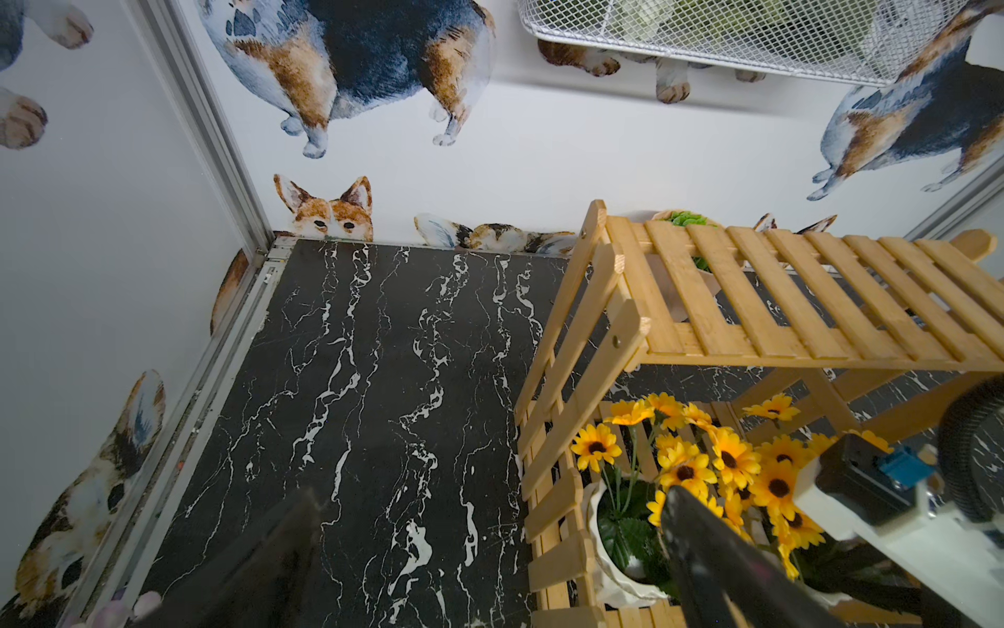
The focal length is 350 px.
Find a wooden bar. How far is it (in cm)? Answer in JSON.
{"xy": [813, 332], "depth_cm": 18.7}
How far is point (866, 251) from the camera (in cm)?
24.2
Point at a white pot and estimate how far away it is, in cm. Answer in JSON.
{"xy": [618, 592], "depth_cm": 26.7}
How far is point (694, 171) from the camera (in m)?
0.551
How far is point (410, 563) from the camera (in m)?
0.333
